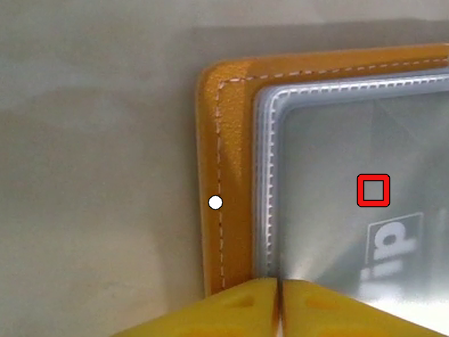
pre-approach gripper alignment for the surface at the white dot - Left: 1.2 centimeters; up: 2.5 centimeters
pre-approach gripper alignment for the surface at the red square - Right: 2.0 centimeters; up: 2.1 centimeters
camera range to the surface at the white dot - 8.3 centimeters
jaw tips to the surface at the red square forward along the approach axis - 1.1 centimeters
